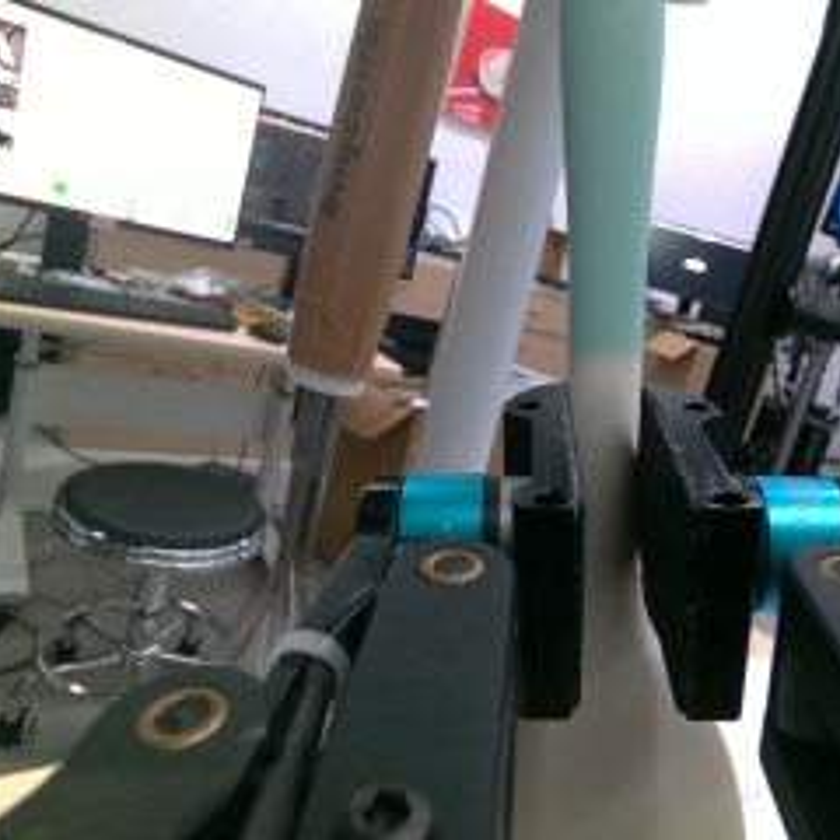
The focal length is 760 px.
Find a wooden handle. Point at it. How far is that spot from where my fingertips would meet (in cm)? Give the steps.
Where the fingertips would meet: pixel (597, 468), depth: about 11.4 cm
Wooden handle: pixel (393, 75), depth: about 14.1 cm
Forward = object depth - fingertip depth = 14.1 - 11.4 = 2.7 cm
Right of the fingertips: about -3.6 cm
Down from the fingertips: about -7.2 cm
Total distance = sqrt(forward^2 + right^2 + down^2) = sqrt(2.7^2 + (-3.6)^2 + (-7.2)^2) = 8.5 cm
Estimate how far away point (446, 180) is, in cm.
335.4
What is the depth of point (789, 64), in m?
3.889
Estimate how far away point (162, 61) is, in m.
1.505
